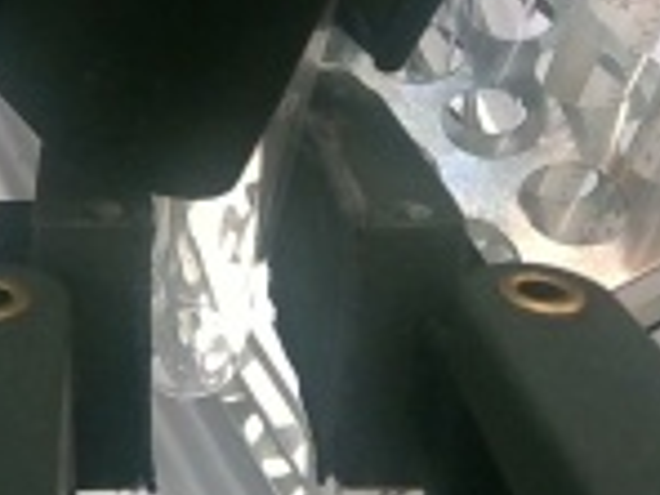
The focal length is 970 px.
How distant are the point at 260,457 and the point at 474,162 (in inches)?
2.80

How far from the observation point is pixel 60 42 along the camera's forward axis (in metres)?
0.068

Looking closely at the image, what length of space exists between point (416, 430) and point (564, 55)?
12.4 centimetres

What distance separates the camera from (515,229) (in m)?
0.182

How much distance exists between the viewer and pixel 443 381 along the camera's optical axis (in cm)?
8.1

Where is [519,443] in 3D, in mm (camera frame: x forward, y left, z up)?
(67, -12, -12)

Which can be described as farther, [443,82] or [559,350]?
[443,82]

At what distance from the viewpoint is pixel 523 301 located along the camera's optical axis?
0.078 meters

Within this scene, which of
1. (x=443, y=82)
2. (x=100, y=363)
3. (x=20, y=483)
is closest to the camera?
(x=20, y=483)

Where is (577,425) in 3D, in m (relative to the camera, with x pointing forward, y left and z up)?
(0.065, -0.015, -0.011)

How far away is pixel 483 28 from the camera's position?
211 millimetres

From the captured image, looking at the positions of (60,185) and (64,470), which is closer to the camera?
(64,470)

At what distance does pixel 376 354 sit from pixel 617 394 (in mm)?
20

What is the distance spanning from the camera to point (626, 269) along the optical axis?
0.585 ft

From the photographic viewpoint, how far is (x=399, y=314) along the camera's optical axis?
81mm

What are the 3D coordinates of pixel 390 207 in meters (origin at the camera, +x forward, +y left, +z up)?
(0.081, -0.004, 0.003)

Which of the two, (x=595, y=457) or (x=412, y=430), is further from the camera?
(x=412, y=430)

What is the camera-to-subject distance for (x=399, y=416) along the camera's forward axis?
0.086m

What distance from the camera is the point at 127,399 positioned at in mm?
80

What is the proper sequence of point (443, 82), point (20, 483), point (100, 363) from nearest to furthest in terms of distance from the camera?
point (20, 483), point (100, 363), point (443, 82)

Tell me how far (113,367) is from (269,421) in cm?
11.0

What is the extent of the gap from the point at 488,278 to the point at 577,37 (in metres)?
0.120
